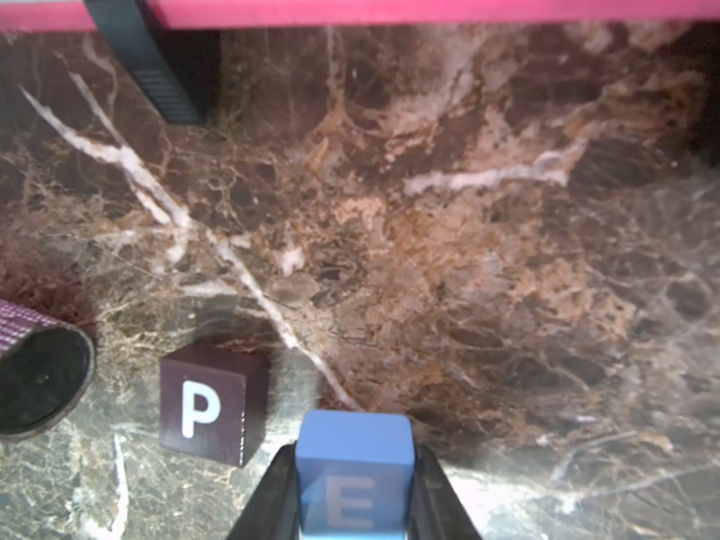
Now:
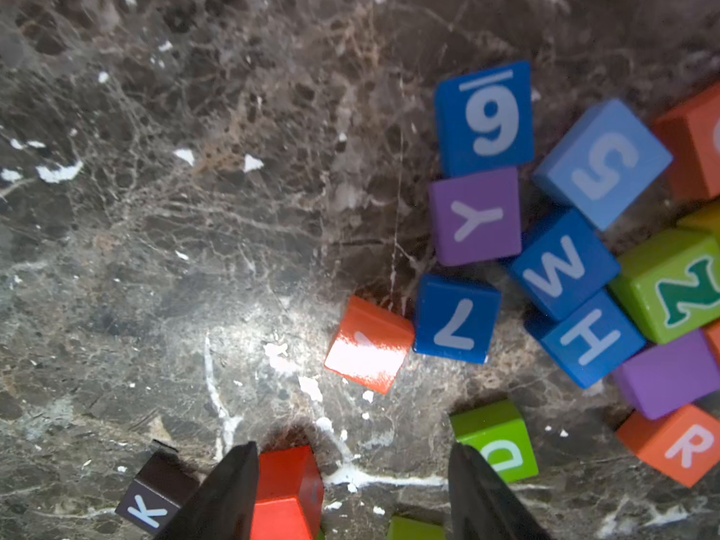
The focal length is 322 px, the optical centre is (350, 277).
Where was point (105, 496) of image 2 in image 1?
out of view
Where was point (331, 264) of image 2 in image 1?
out of view
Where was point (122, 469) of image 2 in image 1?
out of view
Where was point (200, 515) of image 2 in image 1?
on the gripper
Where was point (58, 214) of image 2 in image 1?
out of view
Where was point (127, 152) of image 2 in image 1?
out of view
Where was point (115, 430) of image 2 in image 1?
out of view
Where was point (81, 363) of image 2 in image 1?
out of view
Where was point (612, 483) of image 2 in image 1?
out of view
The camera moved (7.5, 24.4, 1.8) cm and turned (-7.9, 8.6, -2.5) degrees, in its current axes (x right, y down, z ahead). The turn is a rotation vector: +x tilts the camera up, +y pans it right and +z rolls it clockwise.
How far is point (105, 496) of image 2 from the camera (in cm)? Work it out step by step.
Same point in image 1: out of view, so can't triangulate
Depth by eye ≈ 18.6 cm
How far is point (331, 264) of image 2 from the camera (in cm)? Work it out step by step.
Same point in image 1: out of view, so can't triangulate
Depth by eye ≈ 14.5 cm
